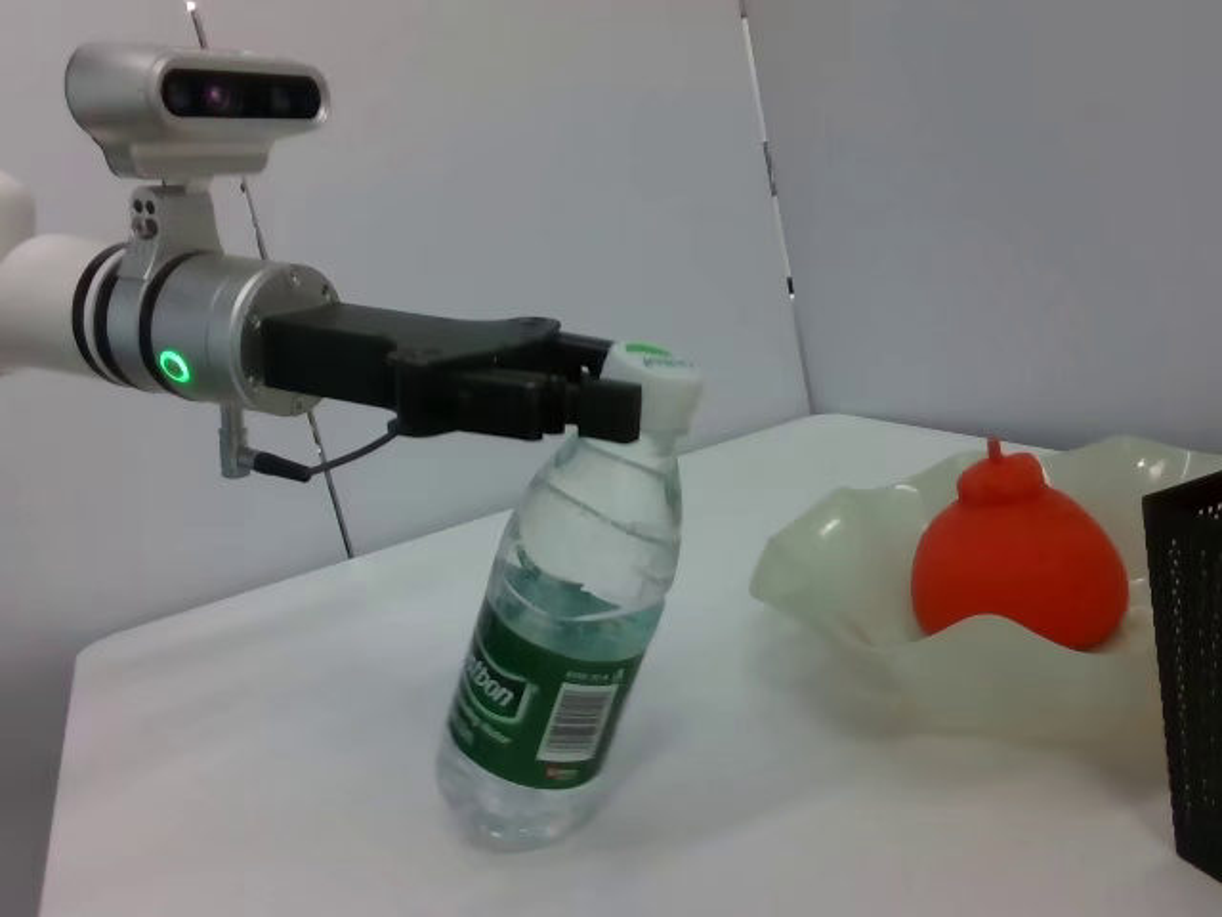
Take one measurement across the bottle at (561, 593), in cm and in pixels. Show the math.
Physical span ≈ 5.8 cm
Edge pixels: (491, 570), (656, 625)
Span in pixels = √((656 − 491)² + (625 − 570)²) = 174 px
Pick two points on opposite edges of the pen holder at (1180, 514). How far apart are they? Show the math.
Physical span ≈ 10.7 cm
Edge pixels: (1182, 486), (1182, 856)
Span in pixels = 856 − 486 = 370 px
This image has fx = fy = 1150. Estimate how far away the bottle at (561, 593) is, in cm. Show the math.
Distance = focal length × physical span ÷ span in pixels = 1150 × 5.8 ÷ 174 = 38.3 cm
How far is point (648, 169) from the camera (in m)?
0.90
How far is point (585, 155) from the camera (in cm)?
87.4
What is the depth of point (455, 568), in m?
0.77
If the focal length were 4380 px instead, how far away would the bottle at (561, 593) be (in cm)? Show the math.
Distance = focal length × physical span ÷ span in pixels = 4380 × 5.8 ÷ 174 = 146.0 cm
